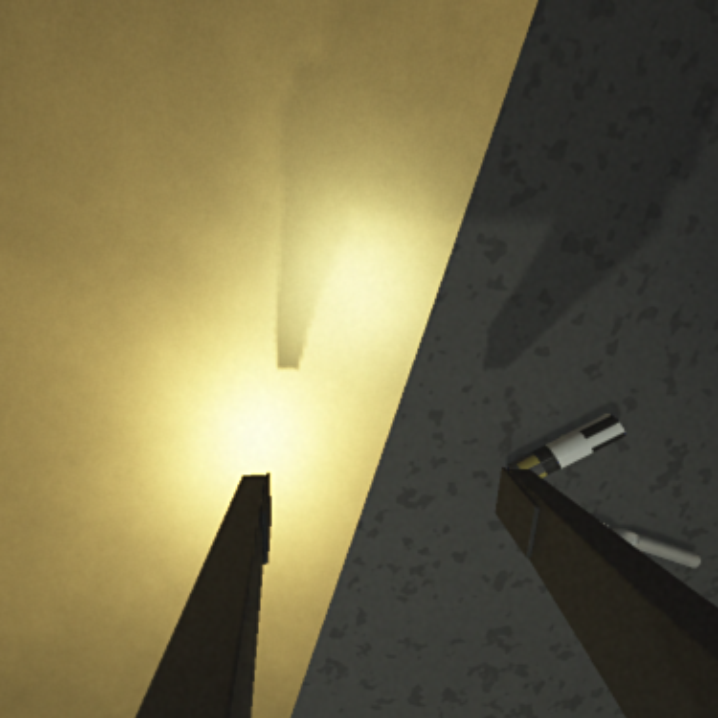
I can touch the drill bit with my fingertips by moving 130 millimeters right, 59 millimeters down and 44 millimeters forward.
To point right at pixel (209,167), I need to shift 54 millimeters left and 91 millimeters up.
The TCP reaches pixel (221,8) after a tool-frame translation of 47 millimeters left, 137 millimeters up and 56 millimeters forward.
Along the gripper's own axes, pixel (684,353) is offset from the fingertips by 125 millimeters right, 25 millimeters up and 52 millimeters forward.
To reach the battery, the hand has to go right.
